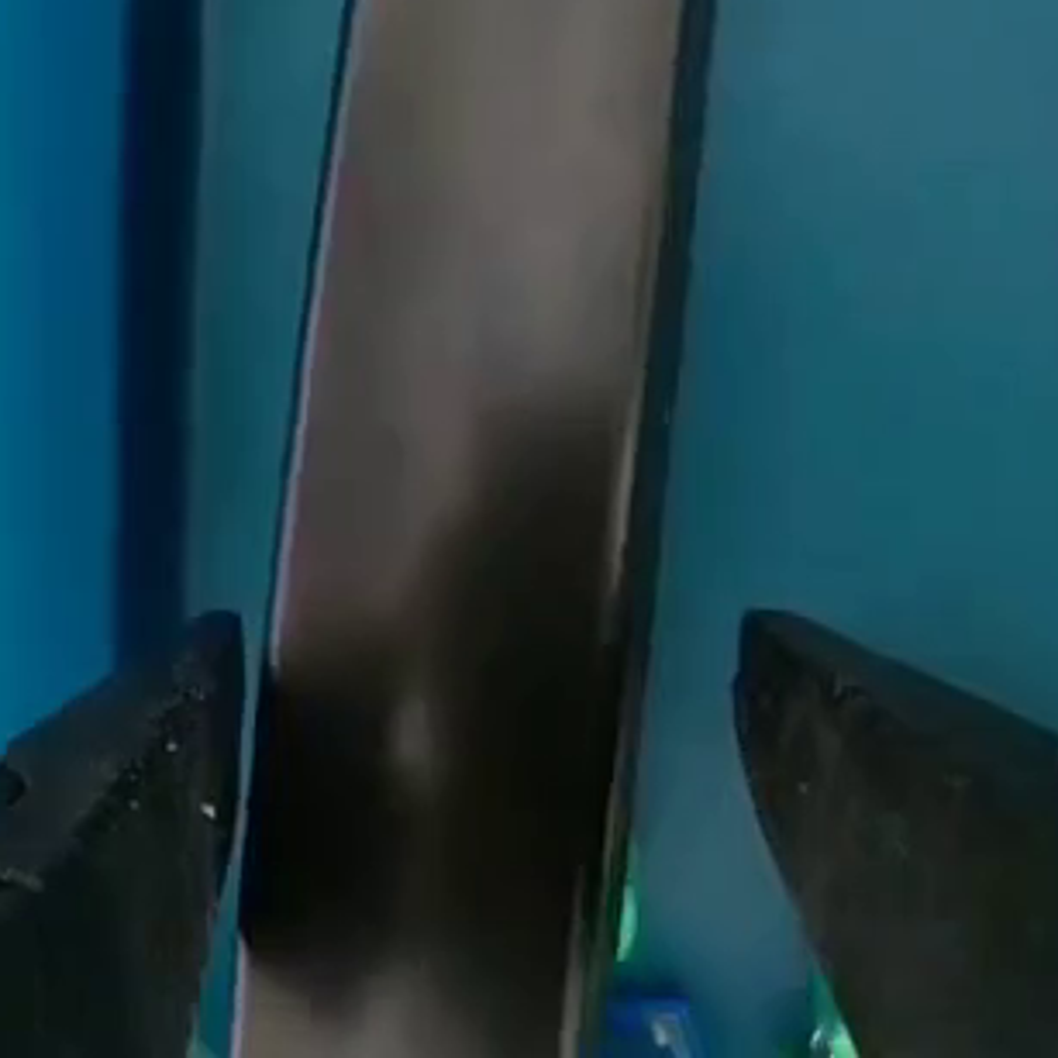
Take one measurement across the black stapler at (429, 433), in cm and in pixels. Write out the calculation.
Real size: about 3.1 cm
Endpoints: (299, 421), (652, 455)
Size in pixels = sqrt((652 - 299)^2 + (455 - 421)^2) = 355 px
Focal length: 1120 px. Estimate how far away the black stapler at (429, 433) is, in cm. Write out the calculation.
Depth = focal length * real size / size in pixels = 1120 * 3.1 / 355 = 9.8 cm
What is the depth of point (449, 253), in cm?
10.0
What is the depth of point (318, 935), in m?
0.101
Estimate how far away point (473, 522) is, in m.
0.099
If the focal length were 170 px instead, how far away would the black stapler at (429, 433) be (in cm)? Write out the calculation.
Depth = focal length * real size / size in pixels = 170 * 3.1 / 355 = 1.5 cm
